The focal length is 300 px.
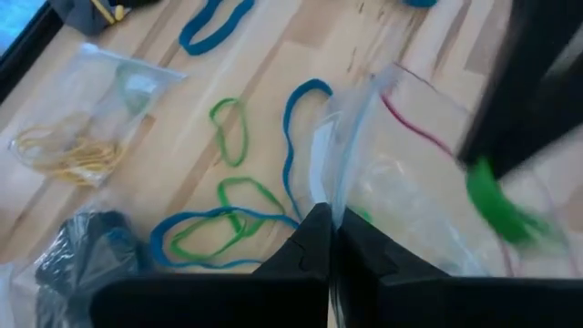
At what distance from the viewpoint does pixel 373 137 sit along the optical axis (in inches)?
10.27

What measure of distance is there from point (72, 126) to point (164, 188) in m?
0.157

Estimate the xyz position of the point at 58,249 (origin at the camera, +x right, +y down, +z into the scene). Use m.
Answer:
(-0.197, 0.069, 0.244)

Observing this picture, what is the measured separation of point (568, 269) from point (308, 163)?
0.676 ft

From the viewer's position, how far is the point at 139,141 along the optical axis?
0.316m

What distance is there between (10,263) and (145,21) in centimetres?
31.1

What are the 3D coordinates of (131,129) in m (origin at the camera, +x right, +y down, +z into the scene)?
(-0.180, -0.040, 0.323)

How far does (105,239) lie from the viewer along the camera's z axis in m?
0.237

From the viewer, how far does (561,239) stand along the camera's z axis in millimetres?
212

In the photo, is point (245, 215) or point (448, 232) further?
point (245, 215)

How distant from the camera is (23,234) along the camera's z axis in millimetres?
312

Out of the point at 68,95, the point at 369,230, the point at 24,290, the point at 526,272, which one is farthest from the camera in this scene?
the point at 68,95

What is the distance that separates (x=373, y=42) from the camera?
0.964 feet

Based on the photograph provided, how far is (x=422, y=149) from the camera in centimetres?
25.0

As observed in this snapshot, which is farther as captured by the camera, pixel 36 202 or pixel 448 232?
pixel 36 202

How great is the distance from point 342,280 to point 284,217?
177 millimetres

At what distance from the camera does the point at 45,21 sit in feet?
1.274

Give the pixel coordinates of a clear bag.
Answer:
(414,173)
